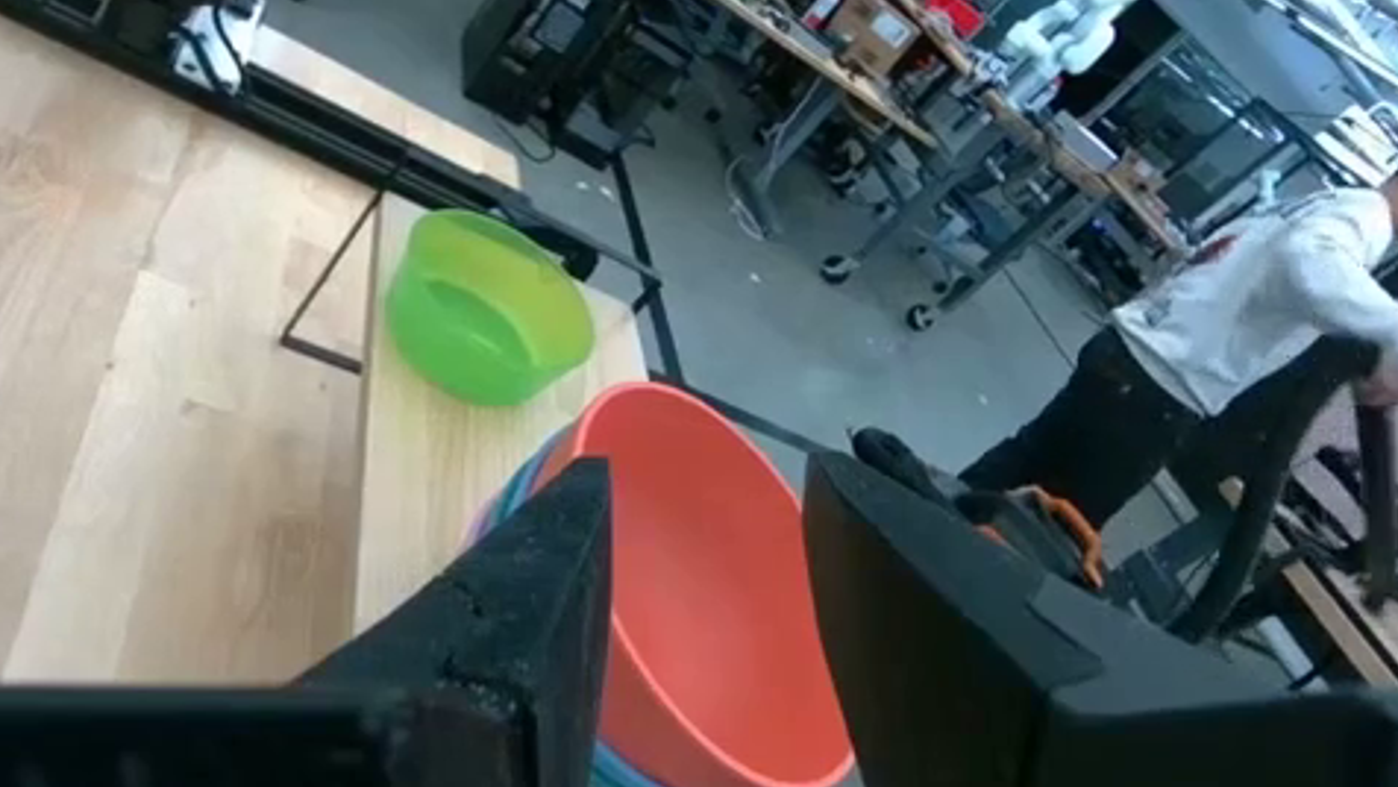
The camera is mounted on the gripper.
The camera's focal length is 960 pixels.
is the orange bowl at pixel (688, 574) closer to the camera than the green bowl at pixel (486, 312) or farther? pick one please
A) farther
B) closer
Answer: B
In the picture, does the path from the orange bowl at pixel (688, 574) to the green bowl at pixel (486, 312) go down or up?
A) up
B) down
Answer: A
Is the green bowl at pixel (486, 312) narrow enough for gripper fingers that max out at 22cm?
A) Yes
B) No
Answer: A
For horizontal centring in the photo, must the green bowl at pixel (486, 312) travel left or right?
A) left
B) right
Answer: B
